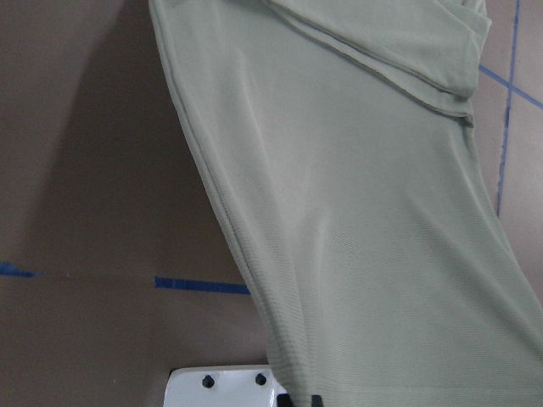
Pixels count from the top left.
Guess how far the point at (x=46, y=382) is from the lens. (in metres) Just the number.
0.327
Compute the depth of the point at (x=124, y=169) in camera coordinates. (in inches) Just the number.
14.3
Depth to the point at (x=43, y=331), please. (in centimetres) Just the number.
32.6
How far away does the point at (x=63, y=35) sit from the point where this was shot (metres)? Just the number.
0.338
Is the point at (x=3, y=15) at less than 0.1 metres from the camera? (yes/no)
No
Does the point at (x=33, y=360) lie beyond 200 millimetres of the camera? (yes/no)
Yes
